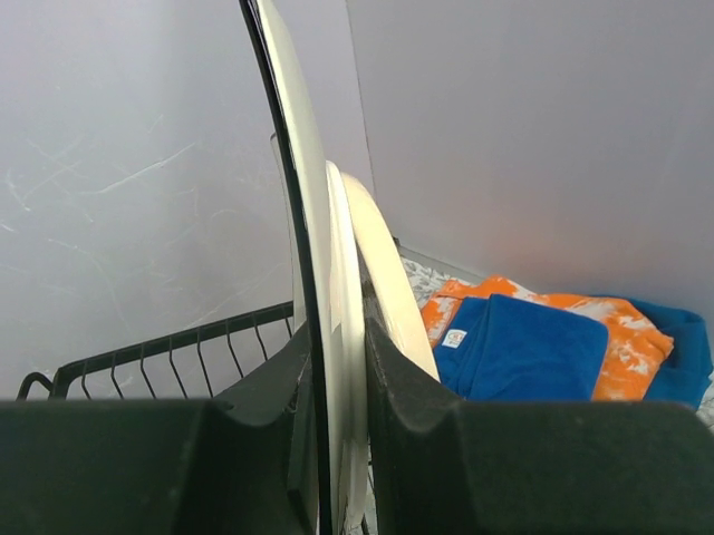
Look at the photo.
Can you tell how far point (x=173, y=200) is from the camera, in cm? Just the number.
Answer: 43.8
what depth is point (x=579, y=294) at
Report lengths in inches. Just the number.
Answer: 23.3
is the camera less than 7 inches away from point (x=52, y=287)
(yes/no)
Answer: No.
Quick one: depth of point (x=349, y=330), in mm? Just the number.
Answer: 116
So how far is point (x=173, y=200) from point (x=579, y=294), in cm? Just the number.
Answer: 52.5
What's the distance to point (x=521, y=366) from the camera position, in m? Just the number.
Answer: 0.457
